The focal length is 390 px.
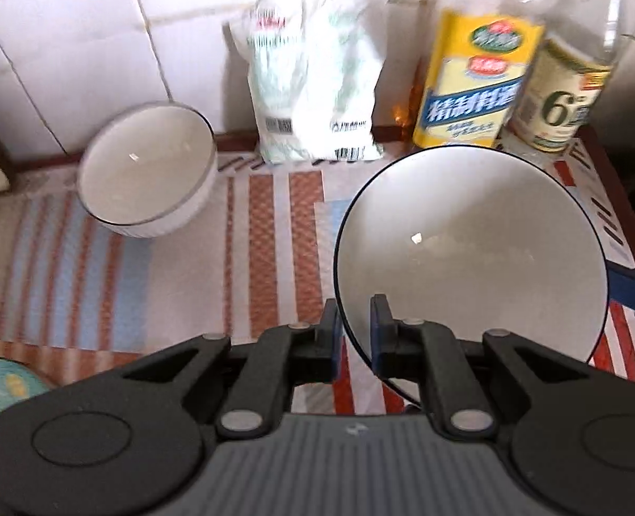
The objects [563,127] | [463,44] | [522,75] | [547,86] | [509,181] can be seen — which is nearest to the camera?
[509,181]

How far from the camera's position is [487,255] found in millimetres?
160

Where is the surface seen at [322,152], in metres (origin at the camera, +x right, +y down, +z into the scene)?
(0.003, -0.085, 0.311)

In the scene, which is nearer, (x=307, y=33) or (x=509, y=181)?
(x=509, y=181)

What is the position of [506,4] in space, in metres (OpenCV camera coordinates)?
(0.118, -0.159, 0.190)

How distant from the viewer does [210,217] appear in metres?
0.319

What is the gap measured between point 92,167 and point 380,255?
254mm

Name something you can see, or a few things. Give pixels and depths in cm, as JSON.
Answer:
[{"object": "white bag", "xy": [313, 91], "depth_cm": 27.8}, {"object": "striped cloth", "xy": [276, 233], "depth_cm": 31.1}, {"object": "small bowl", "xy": [150, 170], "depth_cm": 30.9}, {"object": "vinegar bottle", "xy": [565, 96], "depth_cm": 24.6}, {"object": "big bowl", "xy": [471, 254], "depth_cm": 16.2}, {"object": "yellow-label bottle", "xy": [476, 75], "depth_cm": 23.1}]

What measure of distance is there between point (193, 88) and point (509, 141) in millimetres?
299

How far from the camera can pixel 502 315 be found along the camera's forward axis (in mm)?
151

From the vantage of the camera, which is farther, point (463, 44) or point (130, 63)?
point (130, 63)

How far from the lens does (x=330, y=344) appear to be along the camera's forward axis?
10.3 centimetres

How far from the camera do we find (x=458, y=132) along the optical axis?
0.284m

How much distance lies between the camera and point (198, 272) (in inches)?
11.72

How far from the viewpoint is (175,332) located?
27.8 centimetres

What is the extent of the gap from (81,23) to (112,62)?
0.048 m

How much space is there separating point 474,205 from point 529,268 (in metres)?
0.037

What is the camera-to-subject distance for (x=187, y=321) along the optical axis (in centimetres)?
28.1
